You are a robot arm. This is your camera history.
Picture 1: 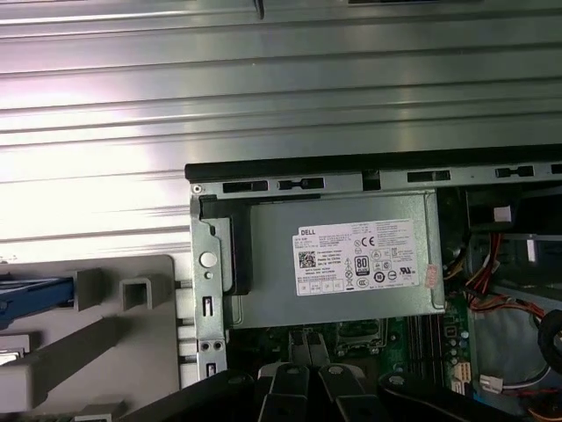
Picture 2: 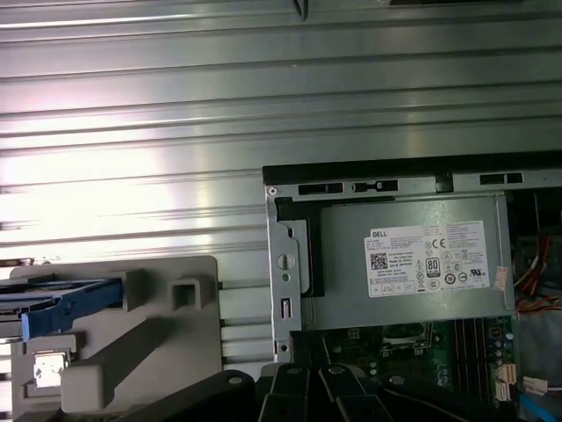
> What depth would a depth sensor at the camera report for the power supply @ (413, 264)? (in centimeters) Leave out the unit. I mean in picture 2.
21.7
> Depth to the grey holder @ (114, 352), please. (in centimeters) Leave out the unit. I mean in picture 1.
36.0
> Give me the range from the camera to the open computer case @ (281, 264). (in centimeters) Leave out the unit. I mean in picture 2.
20.2
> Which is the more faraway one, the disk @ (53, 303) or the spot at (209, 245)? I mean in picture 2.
spot at (209, 245)
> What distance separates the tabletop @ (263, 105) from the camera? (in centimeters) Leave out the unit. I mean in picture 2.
38.2
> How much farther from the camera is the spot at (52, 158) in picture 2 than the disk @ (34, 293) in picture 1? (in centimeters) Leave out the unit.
10.1
